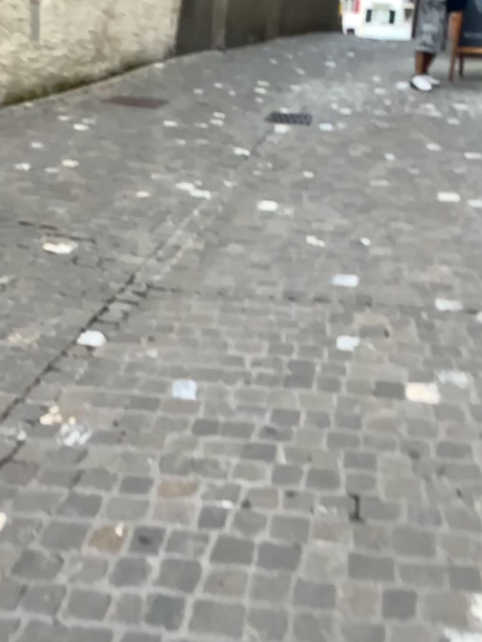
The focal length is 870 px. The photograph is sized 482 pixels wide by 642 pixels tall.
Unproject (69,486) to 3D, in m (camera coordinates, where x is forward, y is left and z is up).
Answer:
(2.21, 0.44, -0.42)

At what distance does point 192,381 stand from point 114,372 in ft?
0.83

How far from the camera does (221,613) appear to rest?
1.80m

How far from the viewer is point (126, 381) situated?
2742 millimetres

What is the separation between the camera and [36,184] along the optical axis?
4622 mm

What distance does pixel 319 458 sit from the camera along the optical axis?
7.75 ft

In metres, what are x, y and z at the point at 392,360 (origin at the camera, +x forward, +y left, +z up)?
(2.94, -0.52, -0.13)

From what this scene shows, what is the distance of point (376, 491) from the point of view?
223 centimetres

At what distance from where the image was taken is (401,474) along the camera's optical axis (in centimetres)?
230

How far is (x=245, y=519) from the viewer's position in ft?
6.89

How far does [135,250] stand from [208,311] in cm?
73

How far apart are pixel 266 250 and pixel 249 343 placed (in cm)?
100

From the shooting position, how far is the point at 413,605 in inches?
72.4

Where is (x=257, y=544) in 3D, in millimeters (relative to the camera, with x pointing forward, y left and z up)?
(2015, -39, -519)

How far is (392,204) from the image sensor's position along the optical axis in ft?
15.5
